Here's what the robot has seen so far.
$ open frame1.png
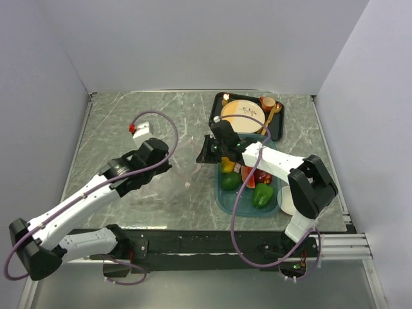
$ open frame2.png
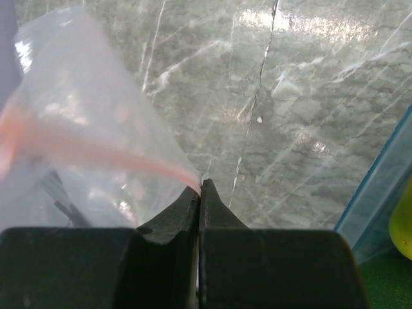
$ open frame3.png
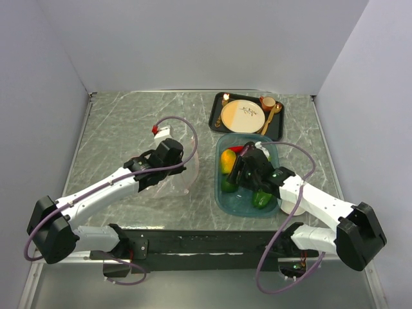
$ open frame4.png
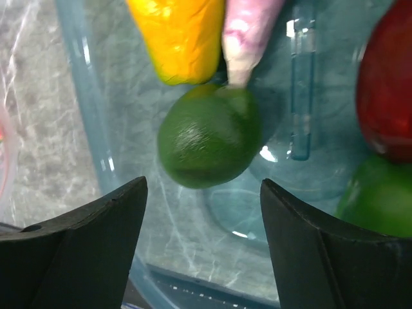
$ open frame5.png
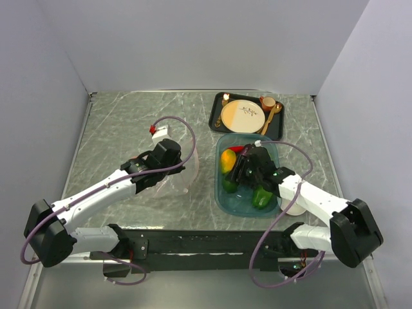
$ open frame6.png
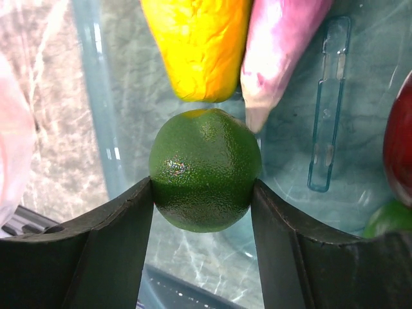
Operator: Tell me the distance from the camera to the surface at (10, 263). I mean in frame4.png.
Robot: 2.0 in
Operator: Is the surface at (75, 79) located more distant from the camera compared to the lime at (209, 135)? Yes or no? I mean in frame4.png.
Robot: yes
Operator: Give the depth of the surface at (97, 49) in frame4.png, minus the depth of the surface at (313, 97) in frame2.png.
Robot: 2.0 in
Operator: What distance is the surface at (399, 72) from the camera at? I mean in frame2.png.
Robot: 6.2 in
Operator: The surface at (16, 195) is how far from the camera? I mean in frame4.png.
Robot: 16.3 in
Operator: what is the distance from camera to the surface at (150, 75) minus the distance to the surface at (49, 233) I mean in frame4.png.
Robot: 6.2 in
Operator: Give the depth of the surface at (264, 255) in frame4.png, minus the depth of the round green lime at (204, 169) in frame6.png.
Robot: 4.6 in
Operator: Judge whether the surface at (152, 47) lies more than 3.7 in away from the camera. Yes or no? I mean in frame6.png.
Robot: yes
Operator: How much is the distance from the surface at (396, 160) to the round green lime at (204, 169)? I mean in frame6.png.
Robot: 3.2 in
